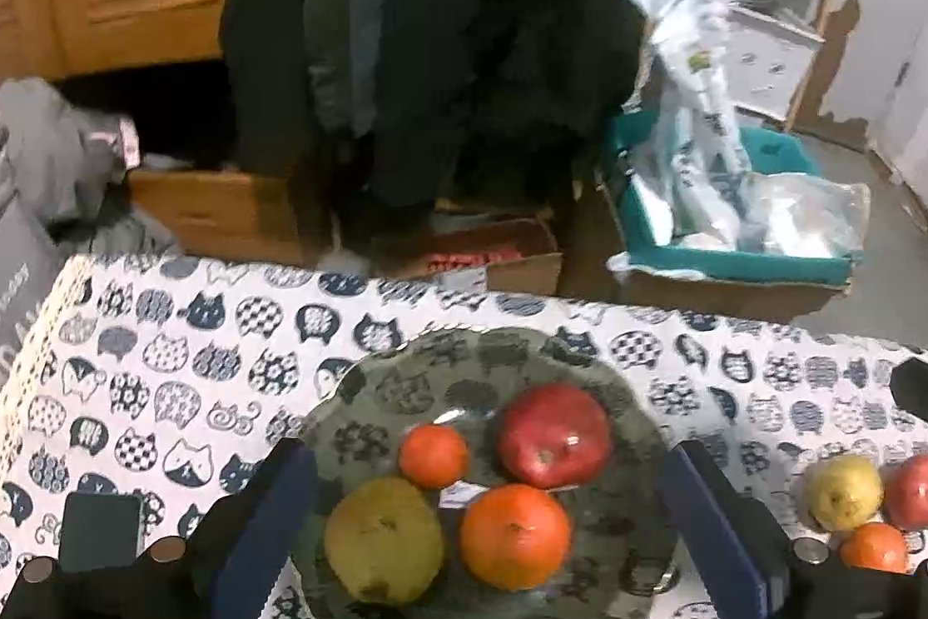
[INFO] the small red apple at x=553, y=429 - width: 7 centimeters
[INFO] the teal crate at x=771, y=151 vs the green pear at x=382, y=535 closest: the green pear
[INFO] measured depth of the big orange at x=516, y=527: 27 centimeters
